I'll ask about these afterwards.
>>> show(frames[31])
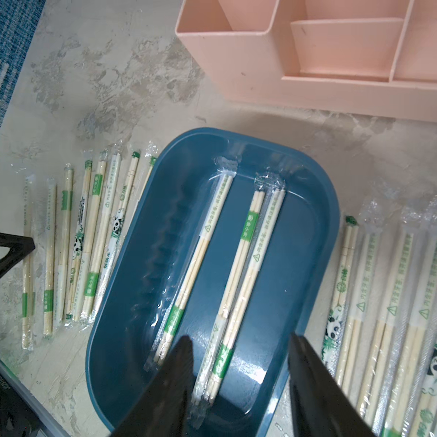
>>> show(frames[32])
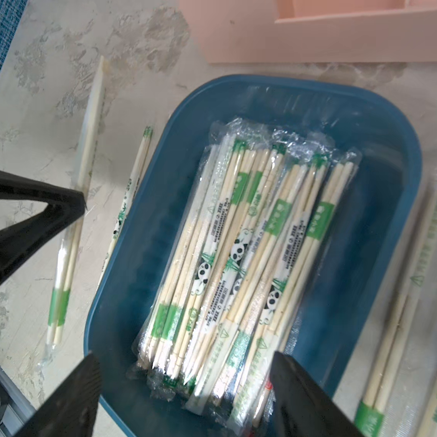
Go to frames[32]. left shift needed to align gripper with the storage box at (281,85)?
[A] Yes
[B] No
B
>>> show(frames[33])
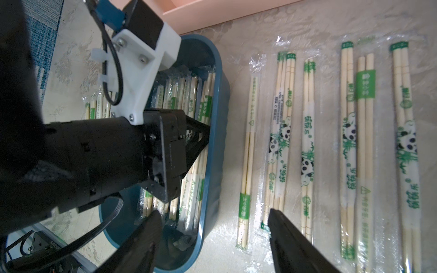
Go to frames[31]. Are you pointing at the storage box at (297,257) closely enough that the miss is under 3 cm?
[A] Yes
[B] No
B
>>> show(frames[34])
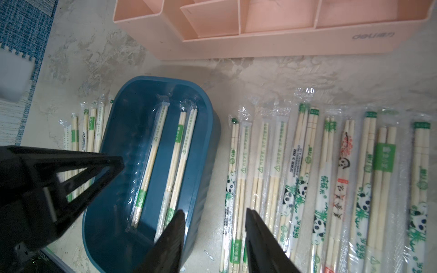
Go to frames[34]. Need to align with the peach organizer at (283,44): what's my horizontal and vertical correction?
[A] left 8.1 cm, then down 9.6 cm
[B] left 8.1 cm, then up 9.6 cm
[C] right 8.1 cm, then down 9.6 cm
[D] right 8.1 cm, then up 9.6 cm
D
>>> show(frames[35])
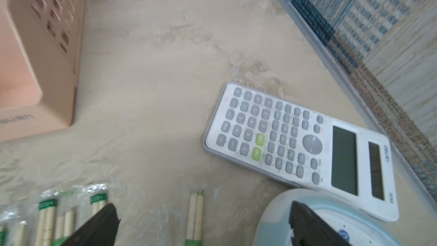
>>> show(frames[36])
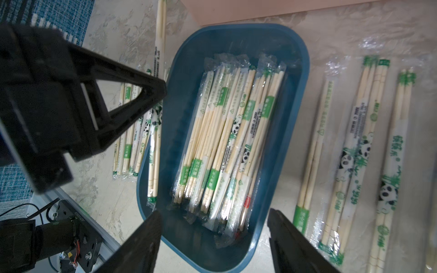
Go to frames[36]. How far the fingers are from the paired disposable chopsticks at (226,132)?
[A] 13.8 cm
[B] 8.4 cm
A
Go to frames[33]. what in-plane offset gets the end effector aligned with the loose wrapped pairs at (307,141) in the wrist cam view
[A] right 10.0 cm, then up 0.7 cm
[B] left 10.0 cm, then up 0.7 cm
A
